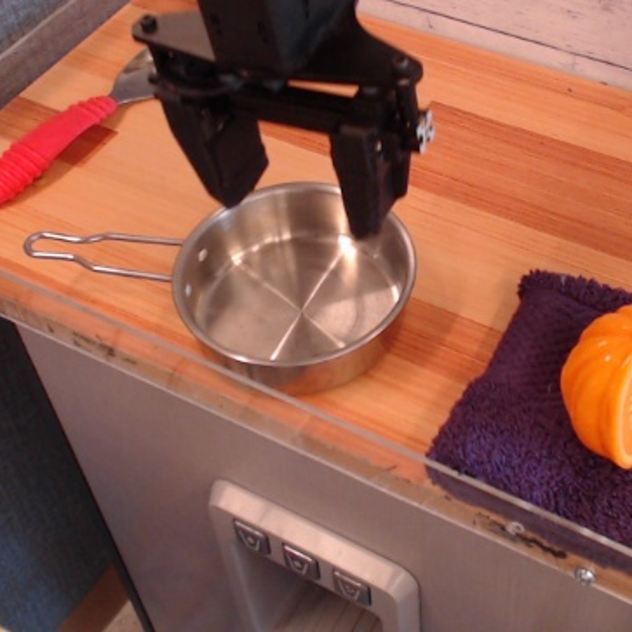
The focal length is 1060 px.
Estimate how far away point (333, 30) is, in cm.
32.8
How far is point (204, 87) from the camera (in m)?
0.346
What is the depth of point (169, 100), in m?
0.343
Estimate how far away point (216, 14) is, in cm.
31.0
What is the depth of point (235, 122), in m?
0.365
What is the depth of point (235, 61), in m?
0.321
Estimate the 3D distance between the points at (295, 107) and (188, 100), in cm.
3.7
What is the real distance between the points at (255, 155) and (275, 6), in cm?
9.0
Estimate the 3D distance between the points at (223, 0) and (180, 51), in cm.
3.5
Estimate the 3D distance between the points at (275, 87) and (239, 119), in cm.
3.1
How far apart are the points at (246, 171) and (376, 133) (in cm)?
7.8
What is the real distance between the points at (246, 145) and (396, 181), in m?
0.057
